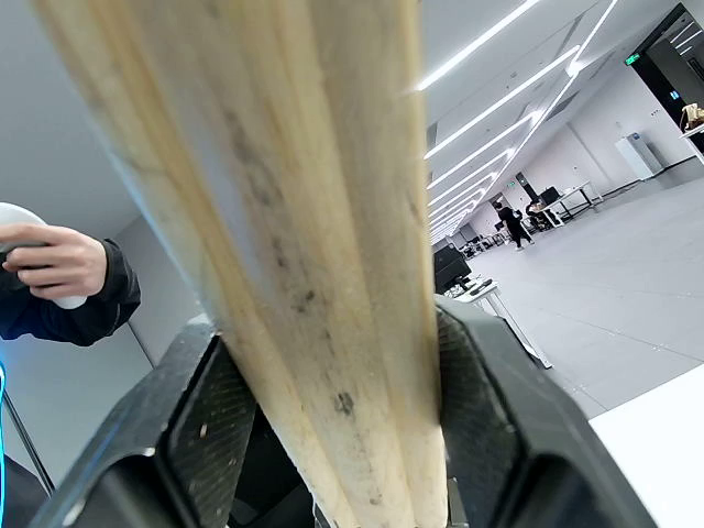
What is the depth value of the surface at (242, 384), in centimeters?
7.4 centimetres
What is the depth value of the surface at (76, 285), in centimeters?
40.5 centimetres
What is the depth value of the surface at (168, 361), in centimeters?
6.5 centimetres
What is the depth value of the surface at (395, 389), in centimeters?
7.1 centimetres
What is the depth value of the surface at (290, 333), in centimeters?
6.2 centimetres
